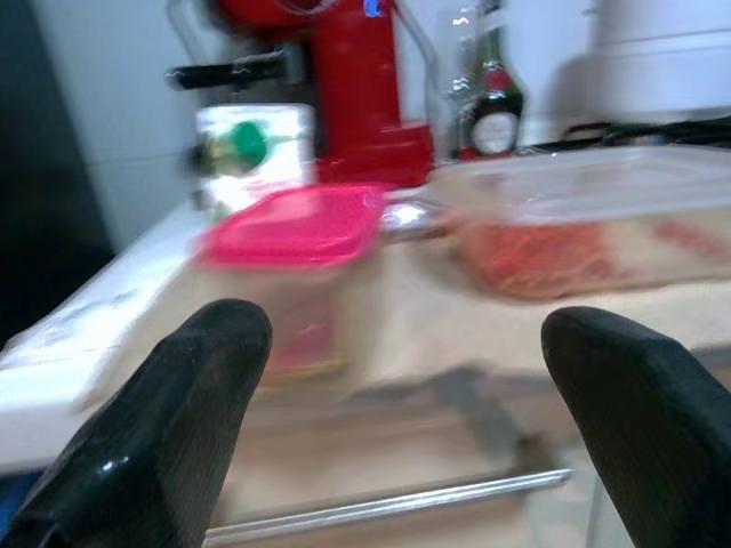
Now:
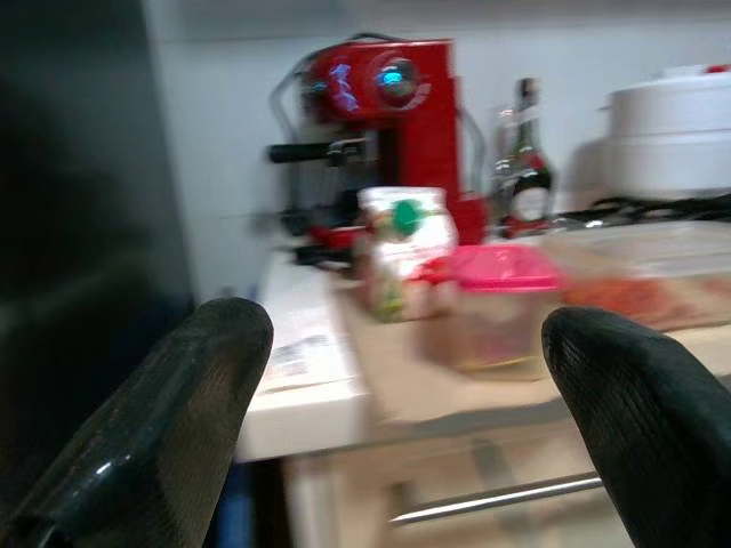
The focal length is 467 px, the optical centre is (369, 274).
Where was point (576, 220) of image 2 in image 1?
[547, 151]
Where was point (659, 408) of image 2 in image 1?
on the gripper
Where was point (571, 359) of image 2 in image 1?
on the gripper
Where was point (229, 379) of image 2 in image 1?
on the gripper
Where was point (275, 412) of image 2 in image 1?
hidden
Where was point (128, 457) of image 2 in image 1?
on the gripper
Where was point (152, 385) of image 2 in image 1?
on the gripper
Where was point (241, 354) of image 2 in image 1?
on the gripper
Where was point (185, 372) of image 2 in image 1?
on the gripper
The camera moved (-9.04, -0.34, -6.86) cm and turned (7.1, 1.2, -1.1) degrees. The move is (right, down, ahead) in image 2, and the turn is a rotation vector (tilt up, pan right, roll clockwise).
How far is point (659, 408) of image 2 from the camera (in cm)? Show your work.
Match in image 1: it moves with the camera, so can't triangulate
Depth: about 6.5 cm
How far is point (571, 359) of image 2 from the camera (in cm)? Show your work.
Match in image 1: it moves with the camera, so can't triangulate
Depth: about 9.0 cm
